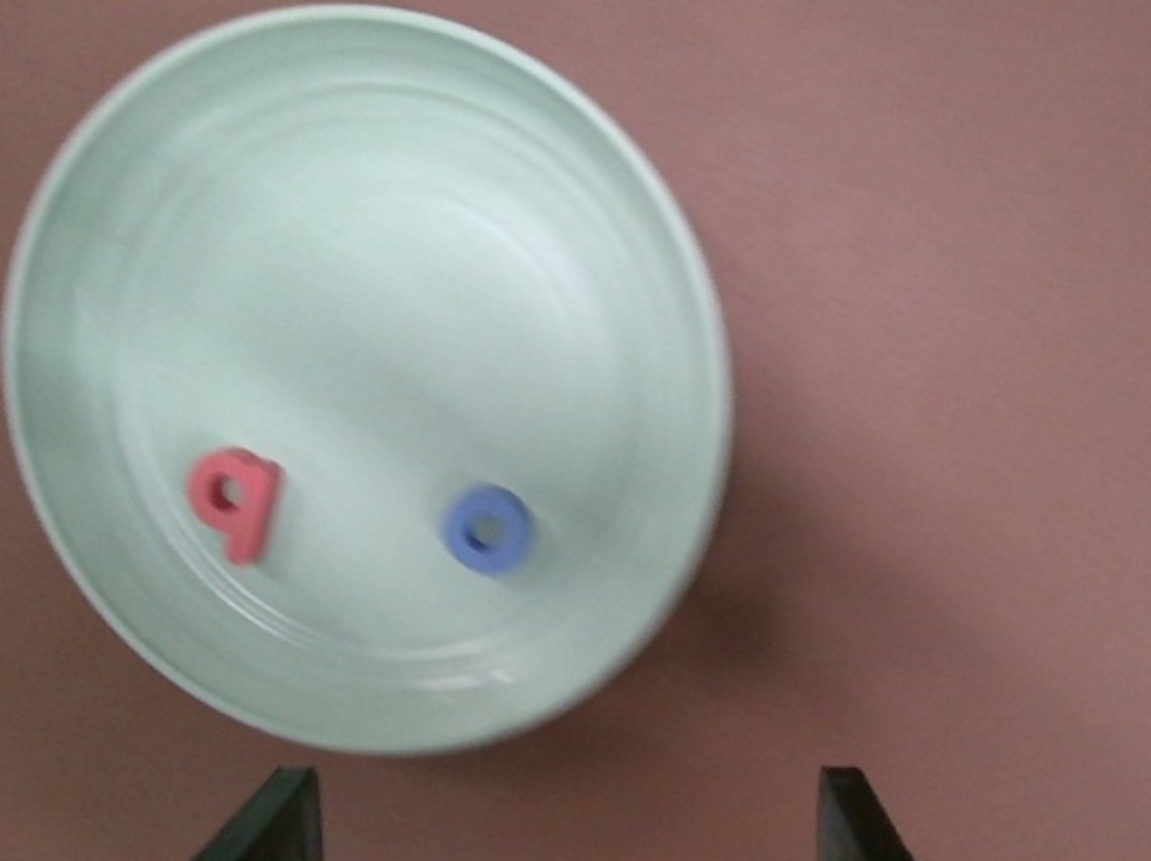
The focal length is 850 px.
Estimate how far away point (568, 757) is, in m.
0.26
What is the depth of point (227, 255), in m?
0.24
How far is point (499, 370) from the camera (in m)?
0.24
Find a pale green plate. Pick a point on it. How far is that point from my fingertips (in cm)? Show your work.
Where the fingertips would meet: at (571, 784), depth ≈ 16.4 cm
Pale green plate: at (344, 244), depth ≈ 23.5 cm
Forward = object depth − fingertip depth = 23.5 − 16.4 = 7.1 cm
Right of the fingertips ≈ -6.8 cm
Down from the fingertips ≈ -12.4 cm
Total distance = √(forward² + right² + down²) = √(7.1² + (-6.8)² + (-12.4)²) = 15.8 cm
